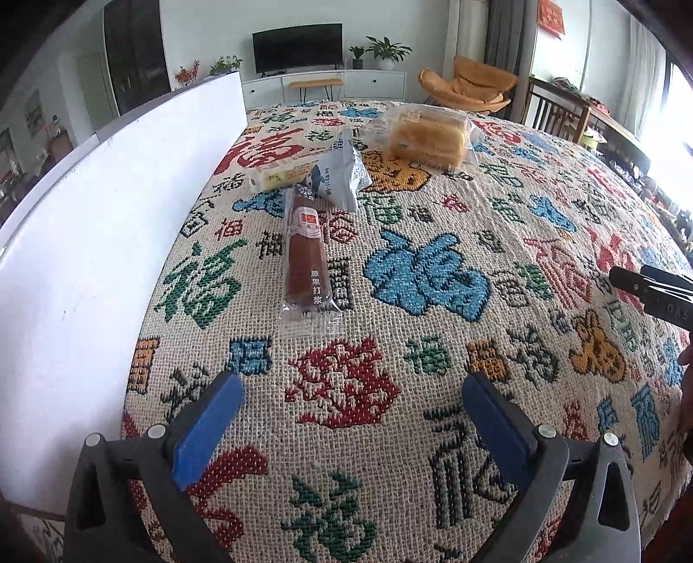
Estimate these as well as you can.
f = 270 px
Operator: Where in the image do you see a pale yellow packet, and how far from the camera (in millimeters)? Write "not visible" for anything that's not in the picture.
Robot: (277, 175), 195 mm
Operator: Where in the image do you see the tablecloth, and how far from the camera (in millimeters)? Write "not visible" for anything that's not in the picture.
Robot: (433, 242), 167 mm
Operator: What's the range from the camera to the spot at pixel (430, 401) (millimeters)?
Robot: 108 mm
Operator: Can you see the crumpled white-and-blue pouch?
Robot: yes
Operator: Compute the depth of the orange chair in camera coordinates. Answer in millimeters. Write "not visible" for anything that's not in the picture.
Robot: 1488 mm
